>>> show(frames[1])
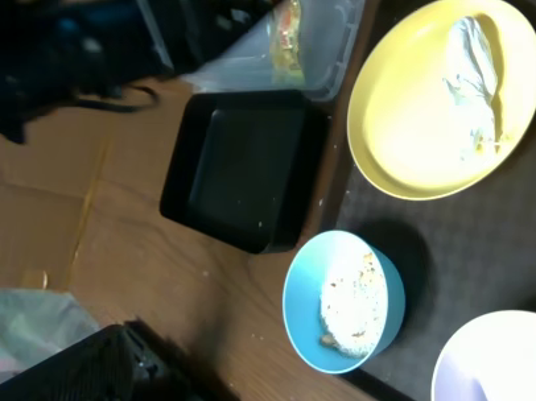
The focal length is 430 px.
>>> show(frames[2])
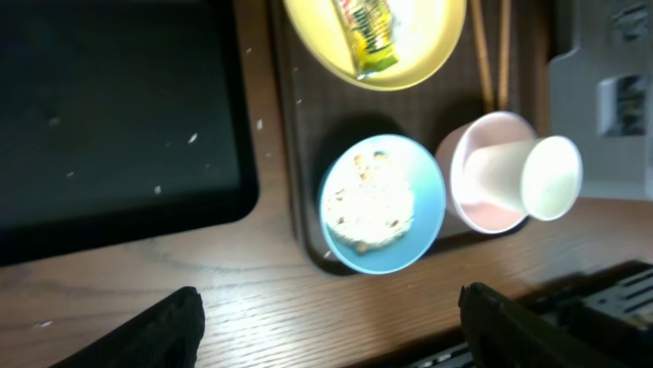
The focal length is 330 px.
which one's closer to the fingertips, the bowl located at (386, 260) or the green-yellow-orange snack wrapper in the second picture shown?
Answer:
bowl
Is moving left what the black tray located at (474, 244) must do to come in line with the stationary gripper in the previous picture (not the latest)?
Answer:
Yes
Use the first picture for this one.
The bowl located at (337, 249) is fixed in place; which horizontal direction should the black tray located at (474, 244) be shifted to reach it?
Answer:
left
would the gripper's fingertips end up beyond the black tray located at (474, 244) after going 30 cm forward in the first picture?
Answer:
Yes
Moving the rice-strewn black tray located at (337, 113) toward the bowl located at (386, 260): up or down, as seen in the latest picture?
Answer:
down
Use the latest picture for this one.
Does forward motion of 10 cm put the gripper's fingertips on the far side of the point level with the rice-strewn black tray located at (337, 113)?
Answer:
No
